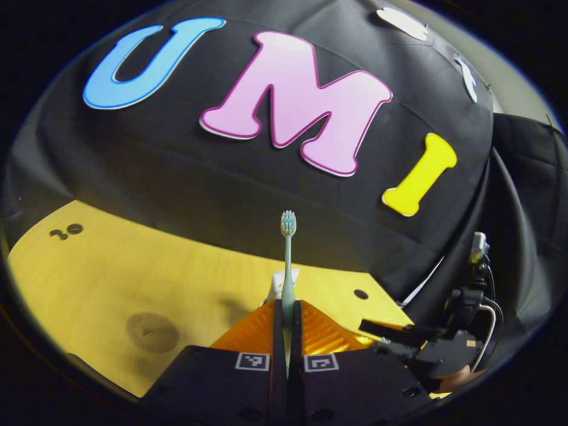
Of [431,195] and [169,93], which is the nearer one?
[169,93]

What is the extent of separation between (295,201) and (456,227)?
787 millimetres

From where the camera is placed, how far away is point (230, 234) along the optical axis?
47.2 cm

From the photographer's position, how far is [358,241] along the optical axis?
54.1 centimetres

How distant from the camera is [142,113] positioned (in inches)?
10.58

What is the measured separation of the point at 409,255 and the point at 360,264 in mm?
233

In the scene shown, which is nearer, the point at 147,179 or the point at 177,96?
the point at 177,96

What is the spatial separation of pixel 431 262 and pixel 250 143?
920 mm

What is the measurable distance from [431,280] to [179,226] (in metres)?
1.013

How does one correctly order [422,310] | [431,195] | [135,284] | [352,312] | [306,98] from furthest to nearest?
1. [422,310]
2. [431,195]
3. [352,312]
4. [306,98]
5. [135,284]

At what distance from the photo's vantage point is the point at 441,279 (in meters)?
0.609

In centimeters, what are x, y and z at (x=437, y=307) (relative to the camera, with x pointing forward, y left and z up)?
(55.0, -66.6, -46.5)

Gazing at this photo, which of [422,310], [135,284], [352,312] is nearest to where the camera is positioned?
[135,284]

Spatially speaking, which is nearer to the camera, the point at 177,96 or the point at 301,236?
the point at 177,96

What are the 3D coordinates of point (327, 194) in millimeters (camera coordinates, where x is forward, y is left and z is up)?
(454, -103, 50)

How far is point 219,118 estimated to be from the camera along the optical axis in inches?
12.63

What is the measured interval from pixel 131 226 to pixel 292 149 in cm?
46.9

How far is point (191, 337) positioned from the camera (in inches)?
8.60

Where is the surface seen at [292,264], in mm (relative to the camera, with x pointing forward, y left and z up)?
(548, -23, -170)

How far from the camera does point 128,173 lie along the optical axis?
0.331m

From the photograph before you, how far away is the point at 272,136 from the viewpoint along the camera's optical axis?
36.4cm

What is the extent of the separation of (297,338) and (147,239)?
1.553 ft

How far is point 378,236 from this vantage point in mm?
547
